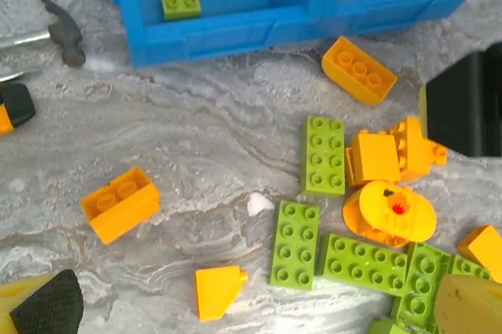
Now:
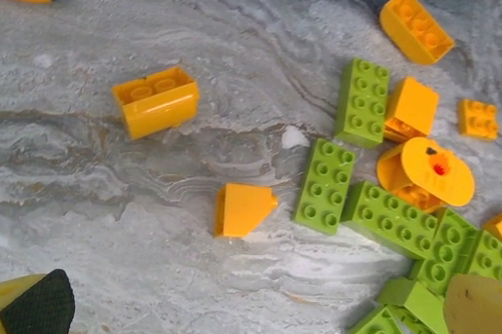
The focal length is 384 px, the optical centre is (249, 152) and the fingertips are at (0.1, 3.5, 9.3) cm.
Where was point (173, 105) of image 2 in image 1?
[137, 208]
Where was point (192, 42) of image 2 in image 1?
[149, 134]
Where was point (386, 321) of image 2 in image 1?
out of view
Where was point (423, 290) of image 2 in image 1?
[400, 332]
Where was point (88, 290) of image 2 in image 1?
out of view
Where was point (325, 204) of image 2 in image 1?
[296, 264]
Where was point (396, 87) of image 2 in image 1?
[350, 134]
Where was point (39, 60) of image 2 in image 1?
[13, 186]
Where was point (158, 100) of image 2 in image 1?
[122, 207]
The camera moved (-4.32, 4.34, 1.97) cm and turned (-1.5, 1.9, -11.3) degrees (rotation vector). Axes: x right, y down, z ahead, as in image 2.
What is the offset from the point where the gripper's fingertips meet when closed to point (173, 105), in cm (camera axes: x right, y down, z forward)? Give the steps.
In image 1: (137, 208)
Lens distortion: small
With the camera's turn undone = (137, 208) rotated by (1.5, -1.9, 11.3) degrees = (116, 174)
Disparity in y = 174 − 105 = 69 px
Pixels from centre = 174 − 152 = 22 px
Depth = (focal length × move down − pixels from centre × move ahead) ÷ disparity = (384 × 4.34 − 22 × 1.97) ÷ 69 = (1666.56 − 43.34) ÷ 69 = 1623.22 ÷ 69 = 23.5 cm
Right of the camera = (x − centre x) × depth ÷ focal length = (173 − 249) × 23.5 ÷ 384 = -4.7 cm
Down from the camera = (y − centre y) × depth ÷ focal length = (105 − 152) × 23.5 ÷ 384 = -2.9 cm
From the fingertips = (right, down, depth) − fingertips = (-4.7, -2.9, 23.5) − (0.1, 3.5, 9.3) = (-4.8, -6.4, 14.2) cm
Between the fingers? no
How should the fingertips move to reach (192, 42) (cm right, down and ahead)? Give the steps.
In image 1: (149, 134)
Lens distortion: small
With the camera's turn undone = (149, 134) rotated by (1.5, -1.9, 11.3) degrees = (142, 103)
Disparity in y = 103 − 42 = 61 px
Pixels from centre = 103 − 152 = -49 px
Depth = (focal length × move down − pixels from centre × move ahead) ÷ disparity = (384 × 4.34 − (-49) × 1.97) ÷ 61 = (1666.56 − (-96.53)) ÷ 61 = 1763.09 ÷ 61 = 28.9 cm
Right of the camera = (x − centre x) × depth ÷ focal length = (192 − 249) × 28.9 ÷ 384 = -4.3 cm
Down from the camera = (y − centre y) × depth ÷ focal length = (42 − 152) × 28.9 ÷ 384 = -8.3 cm
From the fingertips = (right, down, depth) − fingertips = (-4.3, -8.3, 28.9) − (0.1, 3.5, 9.3) = (-4.4, -11.8, 19.6) cm
Between the fingers? no
